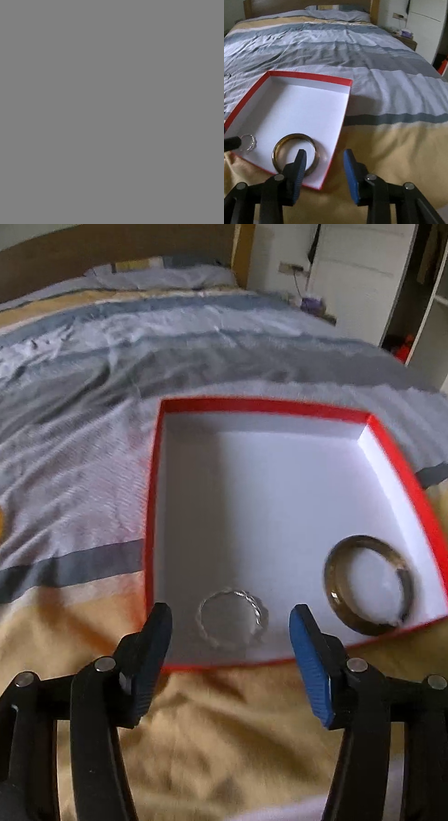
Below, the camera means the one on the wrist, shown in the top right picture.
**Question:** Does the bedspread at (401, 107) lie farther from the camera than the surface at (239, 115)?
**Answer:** Yes

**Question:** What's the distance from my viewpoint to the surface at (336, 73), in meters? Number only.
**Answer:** 0.33

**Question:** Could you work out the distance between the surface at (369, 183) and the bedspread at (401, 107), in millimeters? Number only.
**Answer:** 232

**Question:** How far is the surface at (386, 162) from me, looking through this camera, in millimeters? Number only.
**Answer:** 185

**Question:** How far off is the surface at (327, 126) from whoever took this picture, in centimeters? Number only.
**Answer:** 23

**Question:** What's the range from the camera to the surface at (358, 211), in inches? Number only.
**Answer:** 5

